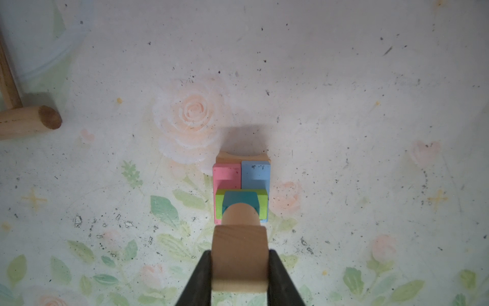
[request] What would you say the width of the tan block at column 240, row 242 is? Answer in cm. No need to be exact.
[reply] 3 centimetres wide.
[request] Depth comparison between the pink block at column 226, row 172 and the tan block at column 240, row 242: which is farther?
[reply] That's the pink block.
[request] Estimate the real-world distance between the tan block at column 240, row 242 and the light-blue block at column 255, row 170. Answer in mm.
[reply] Just about 87 millimetres.
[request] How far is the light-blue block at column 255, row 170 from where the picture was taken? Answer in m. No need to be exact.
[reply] It's roughly 0.17 metres from the lens.
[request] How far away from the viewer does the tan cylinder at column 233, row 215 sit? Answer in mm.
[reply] 118 millimetres, roughly.
